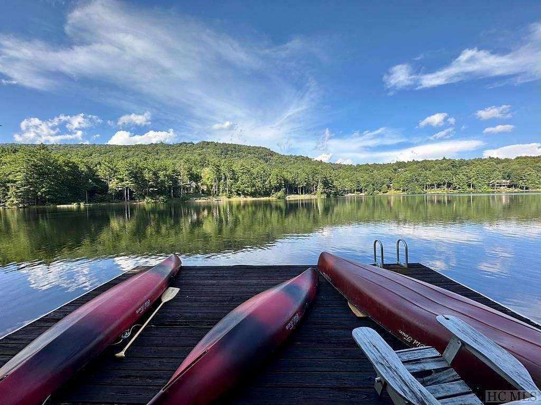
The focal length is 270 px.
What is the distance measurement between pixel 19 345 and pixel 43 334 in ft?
2.64

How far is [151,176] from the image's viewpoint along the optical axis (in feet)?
216

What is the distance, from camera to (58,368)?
114 inches

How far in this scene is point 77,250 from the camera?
14555mm

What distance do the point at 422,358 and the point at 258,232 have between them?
58.7 ft

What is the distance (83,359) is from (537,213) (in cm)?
3776

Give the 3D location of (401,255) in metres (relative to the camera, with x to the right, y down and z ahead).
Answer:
(5.91, 2.39, 12.28)

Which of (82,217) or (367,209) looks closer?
(82,217)

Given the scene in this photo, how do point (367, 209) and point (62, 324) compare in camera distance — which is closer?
point (62, 324)

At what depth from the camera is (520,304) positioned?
7.68m

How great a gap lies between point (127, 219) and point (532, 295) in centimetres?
3189

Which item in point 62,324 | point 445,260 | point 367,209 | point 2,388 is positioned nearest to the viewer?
point 2,388

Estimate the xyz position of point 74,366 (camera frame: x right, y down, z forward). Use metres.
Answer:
(-2.16, 1.81, 3.00)

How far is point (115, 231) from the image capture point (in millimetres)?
21016

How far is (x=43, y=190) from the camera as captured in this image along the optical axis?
51219mm

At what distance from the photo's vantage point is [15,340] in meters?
3.95

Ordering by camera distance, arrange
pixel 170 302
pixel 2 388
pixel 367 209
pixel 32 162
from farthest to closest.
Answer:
pixel 32 162 > pixel 367 209 > pixel 170 302 > pixel 2 388

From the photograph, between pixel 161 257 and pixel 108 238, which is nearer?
pixel 161 257

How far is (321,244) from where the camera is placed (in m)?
15.1

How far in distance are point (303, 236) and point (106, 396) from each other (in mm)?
15619

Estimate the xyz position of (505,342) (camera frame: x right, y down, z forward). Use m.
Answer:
(2.50, 1.49, 2.90)

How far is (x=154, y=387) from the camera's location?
2910 millimetres

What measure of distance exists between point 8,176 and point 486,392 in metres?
68.1
